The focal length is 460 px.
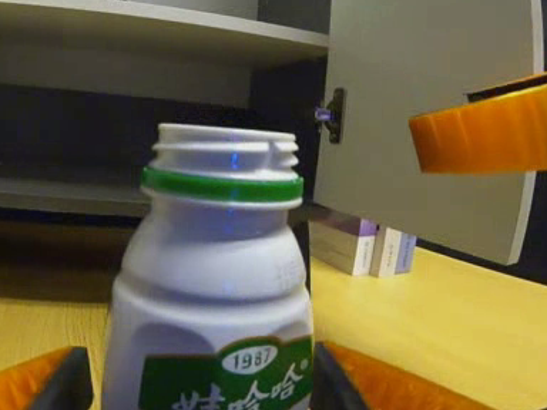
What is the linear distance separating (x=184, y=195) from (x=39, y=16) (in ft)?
1.344

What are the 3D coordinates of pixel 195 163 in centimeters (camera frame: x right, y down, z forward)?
(-1.7, -1.1, 10.1)

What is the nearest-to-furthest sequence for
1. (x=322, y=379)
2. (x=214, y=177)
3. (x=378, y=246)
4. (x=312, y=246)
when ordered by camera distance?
(x=214, y=177), (x=322, y=379), (x=378, y=246), (x=312, y=246)

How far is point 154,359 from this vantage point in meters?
0.104

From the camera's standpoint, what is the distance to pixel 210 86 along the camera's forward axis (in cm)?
67.1

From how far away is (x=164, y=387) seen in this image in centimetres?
10.4

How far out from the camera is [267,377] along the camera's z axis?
10.9 centimetres

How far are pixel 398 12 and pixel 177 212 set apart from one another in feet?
1.191

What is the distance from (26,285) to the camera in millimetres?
464

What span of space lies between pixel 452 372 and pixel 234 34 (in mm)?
440

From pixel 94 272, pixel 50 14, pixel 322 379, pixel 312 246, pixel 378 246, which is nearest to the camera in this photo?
pixel 322 379

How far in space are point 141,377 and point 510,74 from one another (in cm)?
30.5

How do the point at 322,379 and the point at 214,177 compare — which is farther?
the point at 322,379

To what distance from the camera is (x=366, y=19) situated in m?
0.413

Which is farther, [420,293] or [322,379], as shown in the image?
[420,293]

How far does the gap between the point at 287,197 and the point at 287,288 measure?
0.025 meters

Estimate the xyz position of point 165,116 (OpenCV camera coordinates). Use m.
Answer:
(-0.162, -0.152, 0.664)

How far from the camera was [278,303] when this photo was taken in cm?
10.9

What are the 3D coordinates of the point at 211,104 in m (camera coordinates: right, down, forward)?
(-0.094, -0.175, 0.681)

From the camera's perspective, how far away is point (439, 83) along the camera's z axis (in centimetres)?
34.2

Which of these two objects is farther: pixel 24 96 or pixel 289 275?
pixel 24 96

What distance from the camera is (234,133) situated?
101 millimetres

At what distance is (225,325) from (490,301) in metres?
0.572
